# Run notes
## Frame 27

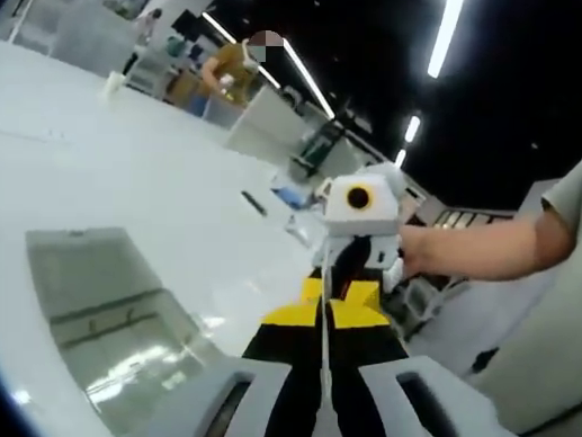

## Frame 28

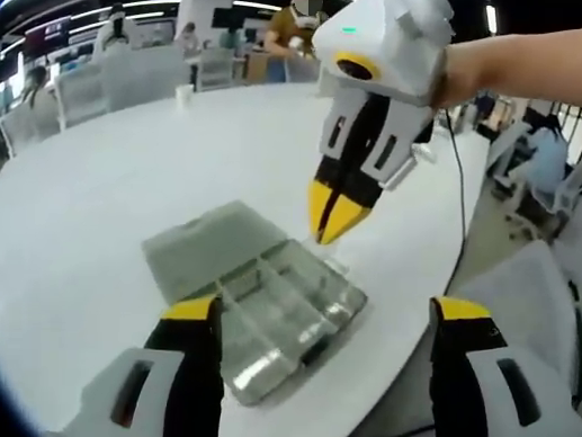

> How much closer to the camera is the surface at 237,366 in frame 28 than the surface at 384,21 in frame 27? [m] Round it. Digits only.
1.9
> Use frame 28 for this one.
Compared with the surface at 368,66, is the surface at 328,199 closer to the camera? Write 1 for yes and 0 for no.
0
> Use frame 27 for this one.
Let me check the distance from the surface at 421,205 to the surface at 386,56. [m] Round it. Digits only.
3.8
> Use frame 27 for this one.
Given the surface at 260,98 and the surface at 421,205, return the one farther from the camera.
surface at 421,205
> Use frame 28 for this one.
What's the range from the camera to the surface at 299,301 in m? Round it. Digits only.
0.2
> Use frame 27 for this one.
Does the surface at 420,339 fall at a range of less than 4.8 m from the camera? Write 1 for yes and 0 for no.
1
